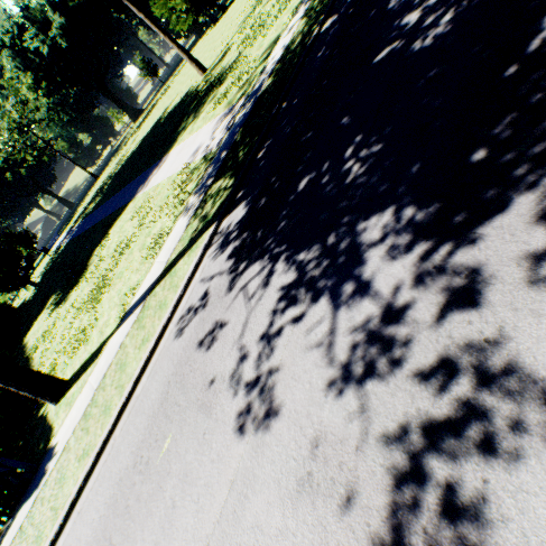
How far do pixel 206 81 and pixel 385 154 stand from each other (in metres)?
24.3

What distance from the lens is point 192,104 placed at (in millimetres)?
25275

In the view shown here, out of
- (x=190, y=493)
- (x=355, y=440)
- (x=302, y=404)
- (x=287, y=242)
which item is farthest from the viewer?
(x=287, y=242)

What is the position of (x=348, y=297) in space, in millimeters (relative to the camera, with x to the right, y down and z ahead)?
(999, 319, 4857)

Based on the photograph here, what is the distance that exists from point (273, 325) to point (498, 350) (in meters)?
3.17

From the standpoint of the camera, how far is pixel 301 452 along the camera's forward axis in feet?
13.8

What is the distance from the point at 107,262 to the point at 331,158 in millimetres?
14821

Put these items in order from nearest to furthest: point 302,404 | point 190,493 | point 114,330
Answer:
point 302,404 → point 190,493 → point 114,330

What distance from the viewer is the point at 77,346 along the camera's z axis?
44.4 ft

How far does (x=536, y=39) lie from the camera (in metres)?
4.70

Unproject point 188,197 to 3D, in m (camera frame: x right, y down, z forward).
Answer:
(-3.15, -2.82, 13.16)

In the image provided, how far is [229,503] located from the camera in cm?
458

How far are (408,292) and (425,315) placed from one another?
0.38 m

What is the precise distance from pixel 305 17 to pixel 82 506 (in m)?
17.0

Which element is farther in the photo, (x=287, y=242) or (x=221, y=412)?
(x=287, y=242)

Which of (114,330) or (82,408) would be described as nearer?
(82,408)

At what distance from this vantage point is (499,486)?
281 cm

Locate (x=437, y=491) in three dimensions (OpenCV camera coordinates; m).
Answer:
(1.35, 1.79, 3.08)

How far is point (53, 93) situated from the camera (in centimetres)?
6384

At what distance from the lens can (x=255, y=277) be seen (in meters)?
6.86

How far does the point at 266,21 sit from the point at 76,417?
72.6 ft

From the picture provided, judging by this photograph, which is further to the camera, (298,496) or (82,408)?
(82,408)

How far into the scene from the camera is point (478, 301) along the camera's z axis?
11.8 feet
